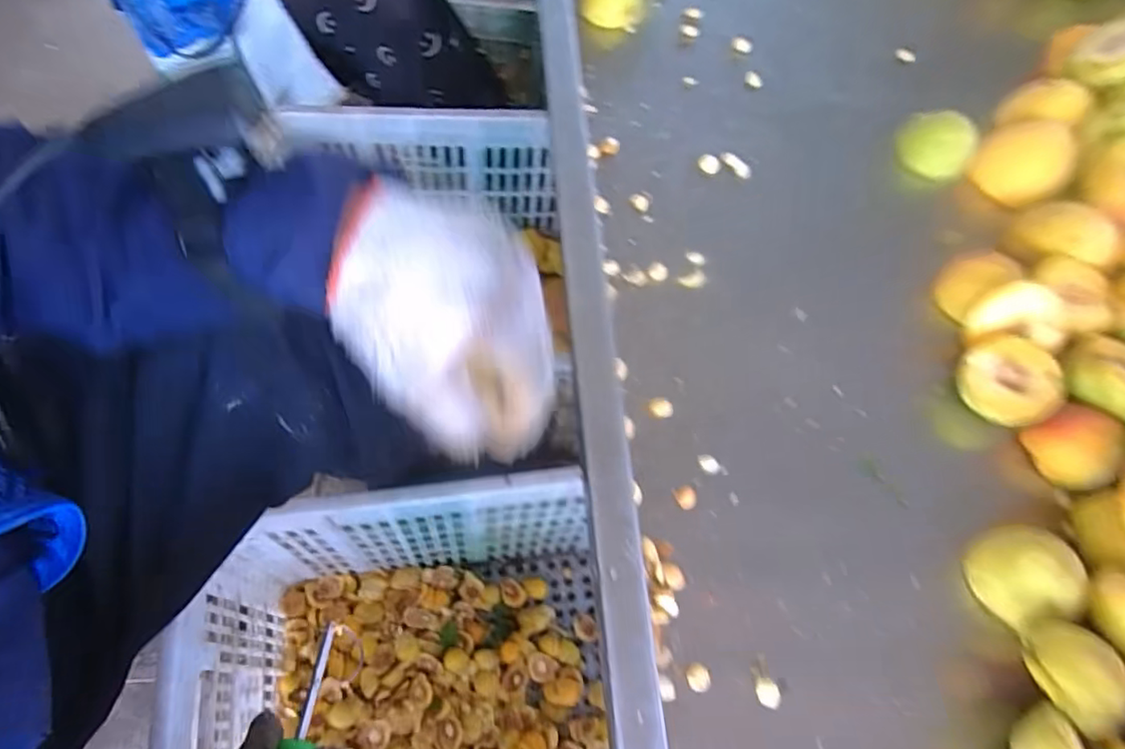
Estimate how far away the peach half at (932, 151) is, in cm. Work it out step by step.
Endpoints: (895, 142), (979, 142)
Actual size ≈ 7.1 cm
Apparent size = 979 - 895 = 84 px
Focal length ≈ 600 px
Depth = focal length * actual size / apparent size = 600 * 7.1 / 84 = 50.7 cm
